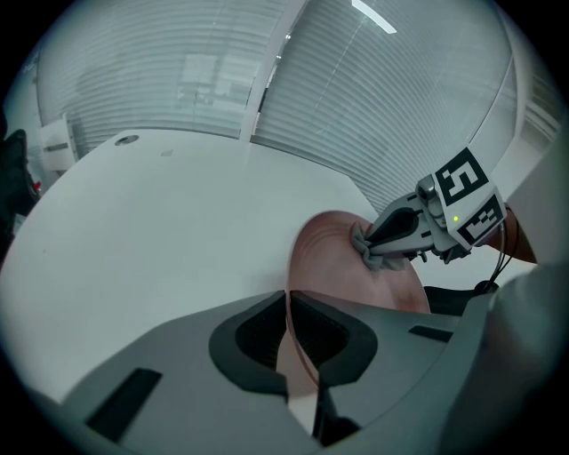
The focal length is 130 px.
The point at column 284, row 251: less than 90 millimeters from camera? nope
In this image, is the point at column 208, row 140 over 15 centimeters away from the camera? yep
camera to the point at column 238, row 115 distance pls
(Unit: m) 0.295 meters
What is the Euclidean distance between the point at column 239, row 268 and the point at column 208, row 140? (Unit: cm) 32.7 centimeters
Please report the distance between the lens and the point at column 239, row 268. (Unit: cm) 12.7 centimeters
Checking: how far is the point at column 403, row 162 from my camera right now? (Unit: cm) 45.5 centimeters
